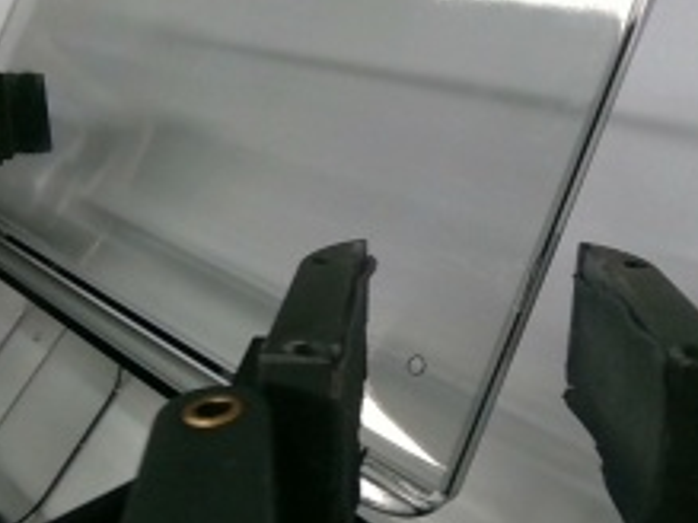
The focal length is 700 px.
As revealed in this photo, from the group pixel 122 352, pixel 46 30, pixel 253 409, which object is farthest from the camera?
pixel 46 30

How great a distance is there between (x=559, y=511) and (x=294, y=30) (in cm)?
17.5

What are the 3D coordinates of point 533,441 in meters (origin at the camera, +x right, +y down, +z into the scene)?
(0.037, 0.036, 0.136)

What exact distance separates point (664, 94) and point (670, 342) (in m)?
0.112

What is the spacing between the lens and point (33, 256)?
0.825 ft

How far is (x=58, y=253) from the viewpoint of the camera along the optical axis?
0.802 ft

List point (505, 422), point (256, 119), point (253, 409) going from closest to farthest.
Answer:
point (253, 409), point (505, 422), point (256, 119)

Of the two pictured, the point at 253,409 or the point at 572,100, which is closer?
the point at 253,409

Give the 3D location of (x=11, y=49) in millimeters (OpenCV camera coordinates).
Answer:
(-164, -104, 348)

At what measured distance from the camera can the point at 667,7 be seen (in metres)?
0.169

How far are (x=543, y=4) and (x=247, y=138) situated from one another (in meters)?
0.098

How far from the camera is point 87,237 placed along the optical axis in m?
0.240

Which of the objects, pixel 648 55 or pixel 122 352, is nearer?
pixel 648 55

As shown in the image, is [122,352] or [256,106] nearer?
[122,352]

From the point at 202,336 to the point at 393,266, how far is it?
0.187 feet

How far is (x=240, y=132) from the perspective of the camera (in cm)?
22.4

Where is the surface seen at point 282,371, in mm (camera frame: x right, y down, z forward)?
(-6, 11, 70)

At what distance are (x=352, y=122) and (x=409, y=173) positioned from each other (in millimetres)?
30

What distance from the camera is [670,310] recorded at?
0.241ft

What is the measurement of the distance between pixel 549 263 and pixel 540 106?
4.6 centimetres

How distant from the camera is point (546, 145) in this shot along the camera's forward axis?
16.4cm

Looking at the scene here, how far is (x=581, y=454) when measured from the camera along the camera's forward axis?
0.131m

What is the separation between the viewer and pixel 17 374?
22.3 centimetres
